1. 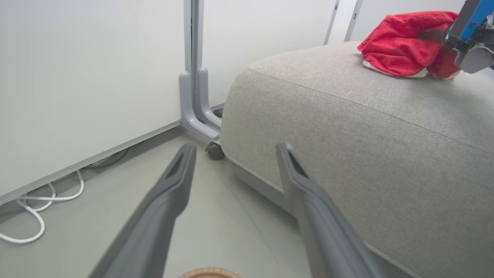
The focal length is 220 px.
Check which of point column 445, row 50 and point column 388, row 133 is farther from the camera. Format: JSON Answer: {"answer": "point column 445, row 50"}
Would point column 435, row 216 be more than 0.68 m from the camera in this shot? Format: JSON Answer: {"answer": false}
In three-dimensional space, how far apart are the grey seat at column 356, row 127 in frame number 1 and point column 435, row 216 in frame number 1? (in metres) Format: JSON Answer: {"answer_m": 0.154}
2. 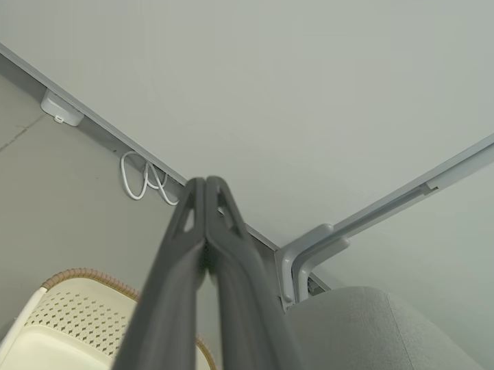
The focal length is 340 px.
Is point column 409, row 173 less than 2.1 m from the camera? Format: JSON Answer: {"answer": true}
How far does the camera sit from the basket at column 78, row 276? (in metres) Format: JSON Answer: {"answer_m": 0.411}
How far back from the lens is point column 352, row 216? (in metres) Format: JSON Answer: {"answer_m": 0.934}
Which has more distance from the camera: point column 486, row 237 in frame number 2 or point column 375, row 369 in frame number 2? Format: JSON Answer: {"answer": "point column 486, row 237 in frame number 2"}
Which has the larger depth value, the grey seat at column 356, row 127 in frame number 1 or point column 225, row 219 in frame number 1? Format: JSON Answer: {"answer": "point column 225, row 219 in frame number 1"}
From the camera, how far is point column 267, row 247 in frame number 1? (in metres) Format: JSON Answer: {"answer_m": 0.478}
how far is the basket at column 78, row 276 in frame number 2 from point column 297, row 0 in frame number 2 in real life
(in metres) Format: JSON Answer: {"answer_m": 0.570}
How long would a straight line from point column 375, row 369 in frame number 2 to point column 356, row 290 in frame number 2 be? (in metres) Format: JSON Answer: {"answer_m": 0.168}
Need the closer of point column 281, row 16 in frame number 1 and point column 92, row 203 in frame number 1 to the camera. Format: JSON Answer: {"answer": "point column 92, row 203 in frame number 1"}
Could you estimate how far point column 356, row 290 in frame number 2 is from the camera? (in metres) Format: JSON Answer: {"answer_m": 0.714}
